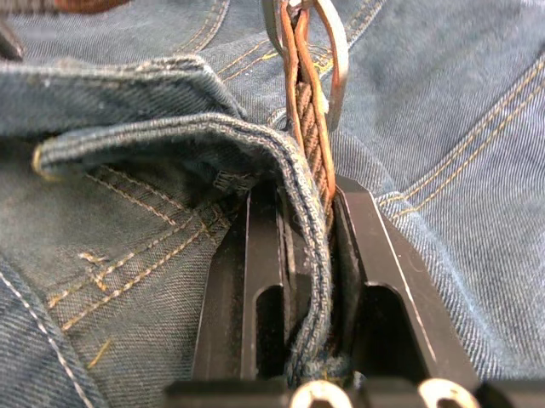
How far are the point at (131,181) and the silver buckle near (340,71) from each other in metres? Format: JSON
Answer: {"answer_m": 0.07}
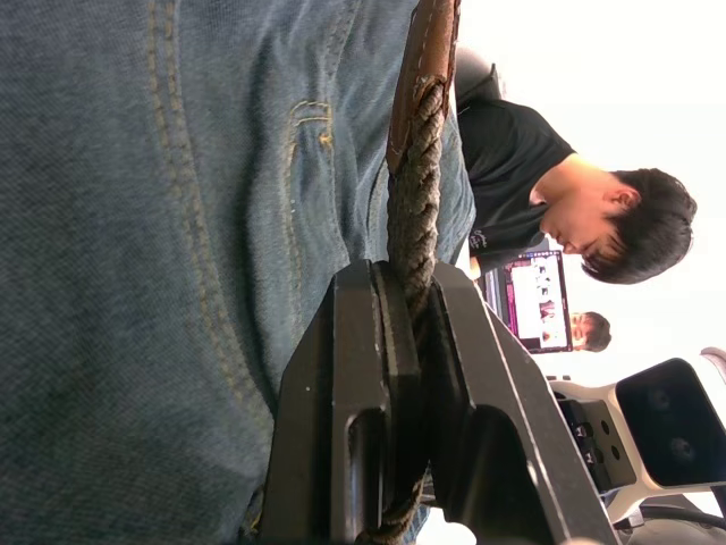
How far are the person near (567,204) and the point at (554,166) from each other in metres? Format: JSON
Answer: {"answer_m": 0.09}
